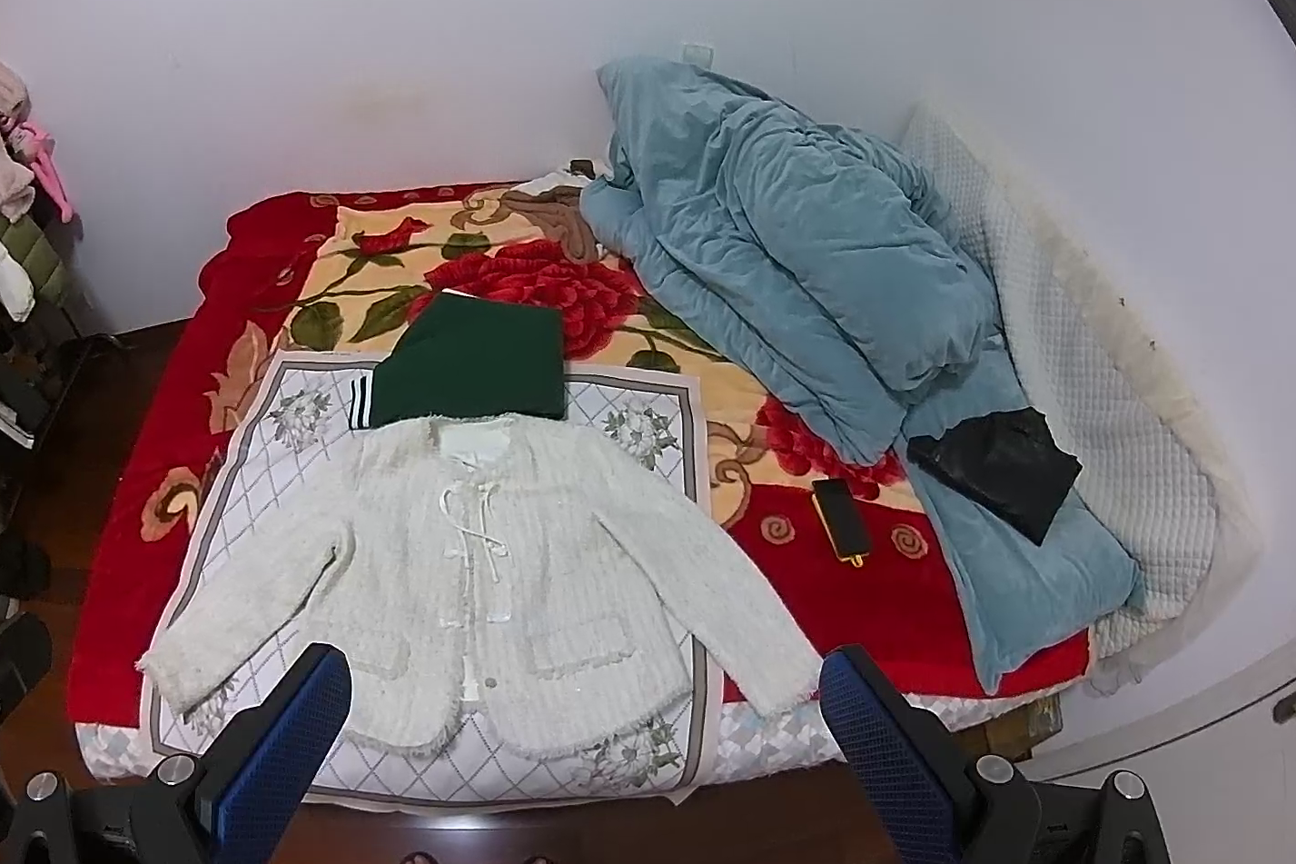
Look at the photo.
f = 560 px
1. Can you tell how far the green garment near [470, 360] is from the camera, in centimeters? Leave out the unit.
89.0
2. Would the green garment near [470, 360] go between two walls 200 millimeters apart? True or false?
False
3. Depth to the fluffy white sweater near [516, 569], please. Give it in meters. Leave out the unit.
0.746
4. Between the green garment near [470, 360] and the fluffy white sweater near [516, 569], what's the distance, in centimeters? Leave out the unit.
36.3
